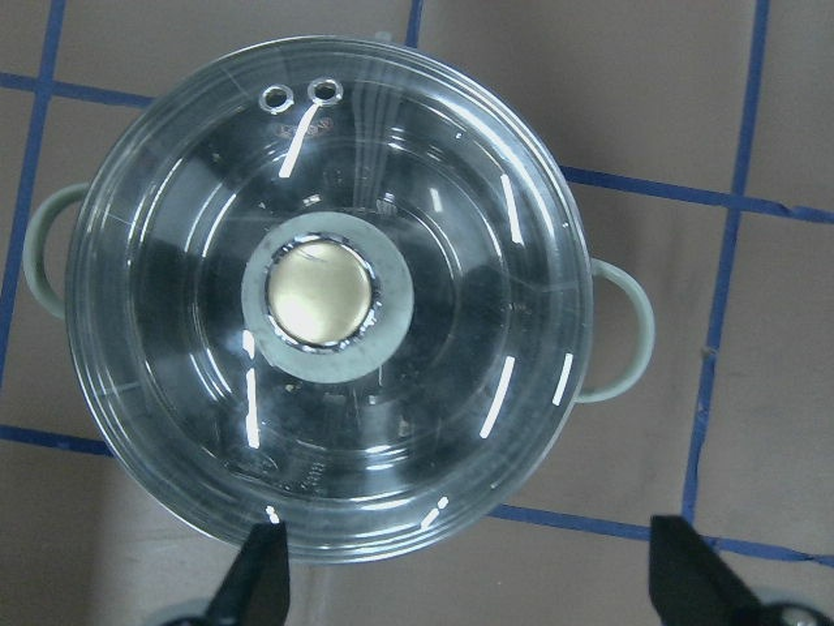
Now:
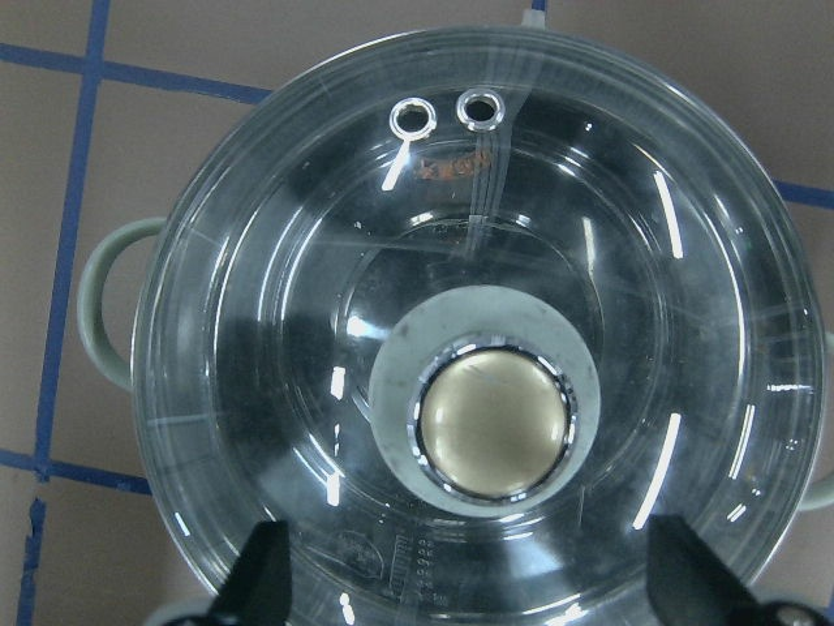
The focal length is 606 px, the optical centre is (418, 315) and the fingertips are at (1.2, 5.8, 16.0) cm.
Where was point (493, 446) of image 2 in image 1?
[318, 306]
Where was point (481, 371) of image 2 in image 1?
[312, 255]
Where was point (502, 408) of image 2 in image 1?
[327, 282]
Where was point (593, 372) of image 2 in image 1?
[406, 273]
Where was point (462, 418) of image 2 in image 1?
[297, 286]
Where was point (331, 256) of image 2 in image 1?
[241, 228]
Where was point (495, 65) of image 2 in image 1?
[341, 65]
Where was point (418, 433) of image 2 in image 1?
[267, 300]
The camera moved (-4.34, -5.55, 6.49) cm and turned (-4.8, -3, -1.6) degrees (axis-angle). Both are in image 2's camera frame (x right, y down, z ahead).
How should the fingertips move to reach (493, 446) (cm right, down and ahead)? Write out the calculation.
Match in image 1: (318, 306)
Lens distortion: small
Without the rotation = (318, 306) rotated by (4.8, 3, 1.6) degrees = (351, 253)
Disparity in y = 253 - 446 = -193 px
Pixels from centre = 253 - 315 = -62 px
Depth = (focal length × move down - pixels from centre × move ahead) / disparity = (606 × (-5.55) - (-62) × 6.49) / (-193) = (-3363.3 - (-402.38)) / (-193) = -2960.92 / (-193) = 15.3 cm
Right of the camera = (x - centre x) × depth / focal length = (493 - 418) × 15.3 / 606 = 1.9 cm
Down from the camera = (y - centre y) × depth / focal length = (446 - 315) × 15.3 / 606 = 3.3 cm
From the fingertips = (right, down, depth) - fingertips = (1.9, 3.3, 15.3) - (1.2, 5.8, 16.0) = (0.7, -2.5, -0.7) cm
Between the fingers? no
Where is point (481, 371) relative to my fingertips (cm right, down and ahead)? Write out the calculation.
Match in image 1: (312, 255)
Lens distortion: small
Without the rotation = (312, 255) rotated by (4.8, 3, 1.6) degrees = (346, 201)
Disparity in y = 201 - 371 = -170 px
Pixels from centre = 201 - 315 = -114 px
Depth = (focal length × move down - pixels from centre × move ahead) / disparity = (606 × (-5.55) - (-114) × 6.49) / (-170) = (-3363.3 - (-739.86)) / (-170) = -2623.44 / (-170) = 15.4 cm
Right of the camera = (x - centre x) × depth / focal length = (481 - 418) × 15.4 / 606 = 1.6 cm
Down from the camera = (y - centre y) × depth / focal length = (371 - 315) × 15.4 / 606 = 1.4 cm
From the fingertips = (right, down, depth) - fingertips = (1.6, 1.4, 15.4) - (1.2, 5.8, 16.0) = (0.4, -4.4, -0.6) cm
Between the fingers? no
